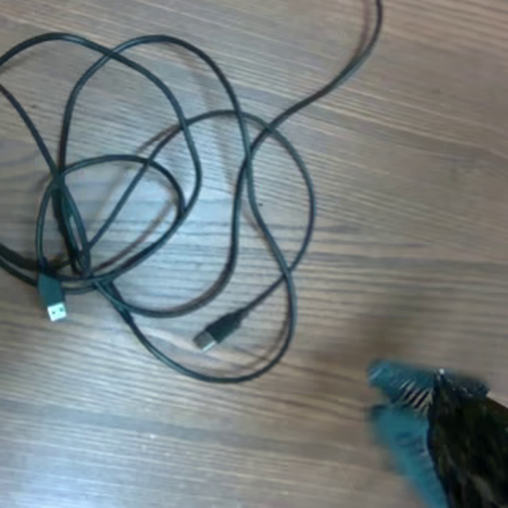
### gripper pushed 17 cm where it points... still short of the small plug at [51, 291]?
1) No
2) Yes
2)

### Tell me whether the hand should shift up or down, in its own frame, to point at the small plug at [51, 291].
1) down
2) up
1)

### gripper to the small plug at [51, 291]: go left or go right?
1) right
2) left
2)

